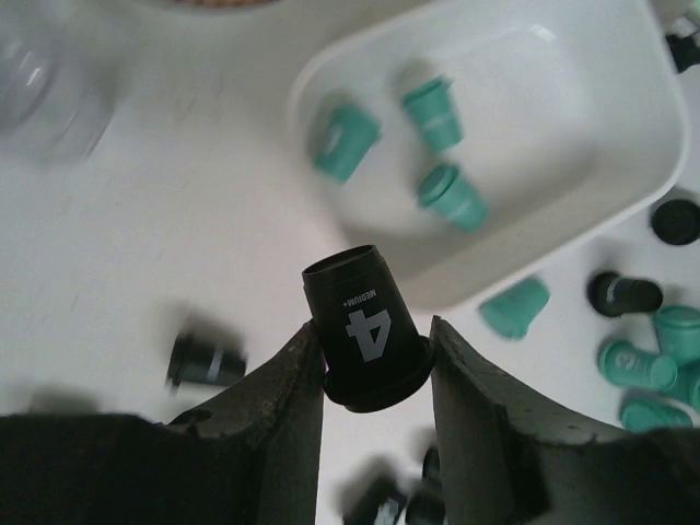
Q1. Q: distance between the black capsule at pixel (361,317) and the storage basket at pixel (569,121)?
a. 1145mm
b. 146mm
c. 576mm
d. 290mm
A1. d. 290mm

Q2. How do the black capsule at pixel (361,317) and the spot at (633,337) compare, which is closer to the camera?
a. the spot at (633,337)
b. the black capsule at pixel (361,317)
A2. b. the black capsule at pixel (361,317)

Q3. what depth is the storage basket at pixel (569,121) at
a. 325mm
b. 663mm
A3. a. 325mm

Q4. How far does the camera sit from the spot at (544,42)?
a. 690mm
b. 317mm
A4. b. 317mm

